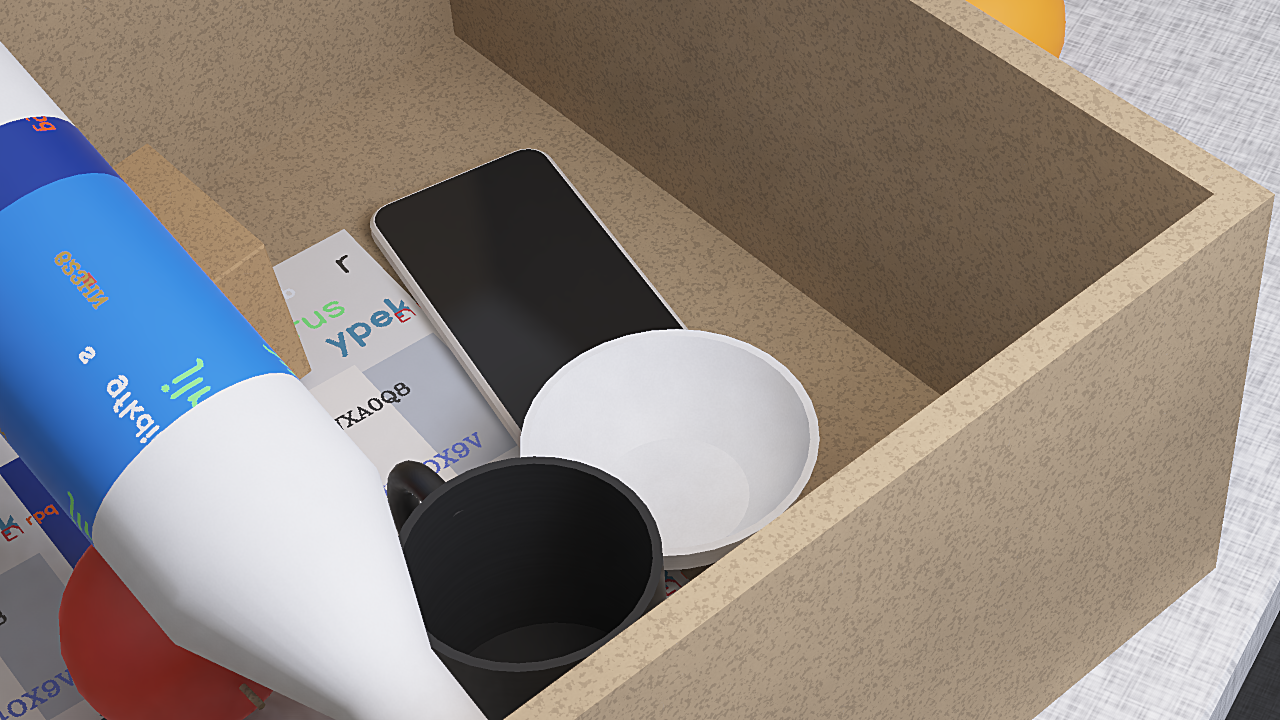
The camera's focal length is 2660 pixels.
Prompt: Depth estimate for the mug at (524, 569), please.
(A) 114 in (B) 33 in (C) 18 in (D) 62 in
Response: B

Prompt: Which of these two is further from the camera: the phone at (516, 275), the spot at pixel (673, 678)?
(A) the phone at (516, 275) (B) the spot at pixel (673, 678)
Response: A

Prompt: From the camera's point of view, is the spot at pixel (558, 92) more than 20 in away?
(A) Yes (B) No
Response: A

